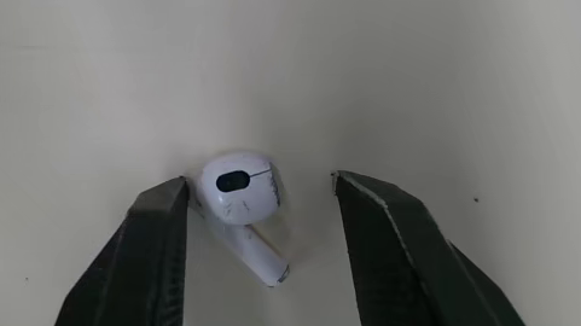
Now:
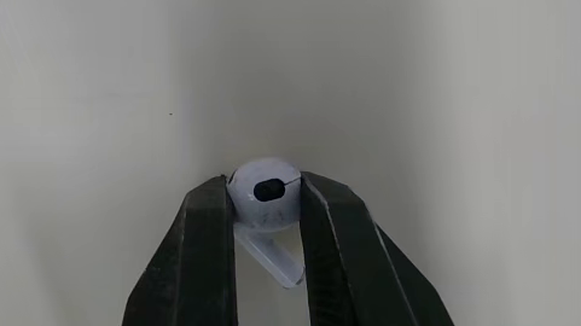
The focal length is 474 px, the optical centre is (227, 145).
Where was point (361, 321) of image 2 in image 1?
on the gripper
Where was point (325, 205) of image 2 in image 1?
on the gripper
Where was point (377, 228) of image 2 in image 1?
on the gripper
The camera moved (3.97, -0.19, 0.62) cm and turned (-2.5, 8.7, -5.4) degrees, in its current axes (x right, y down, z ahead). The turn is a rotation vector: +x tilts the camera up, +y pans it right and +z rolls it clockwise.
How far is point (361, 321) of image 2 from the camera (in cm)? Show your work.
Match in image 1: it moves with the camera, so can't triangulate
Depth ≈ 6.0 cm
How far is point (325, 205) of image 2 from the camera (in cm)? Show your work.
Match in image 1: it moves with the camera, so can't triangulate
Depth ≈ 7.8 cm
